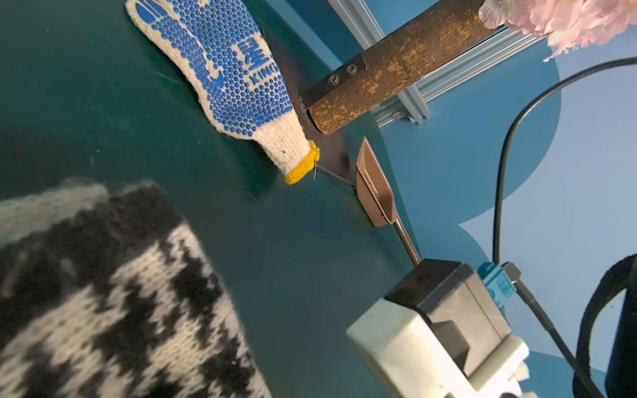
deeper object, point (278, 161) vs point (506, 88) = point (506, 88)
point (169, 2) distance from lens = 221 millimeters
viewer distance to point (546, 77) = 613 millimeters
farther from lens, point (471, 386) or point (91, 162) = point (91, 162)
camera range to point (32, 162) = 130 millimeters
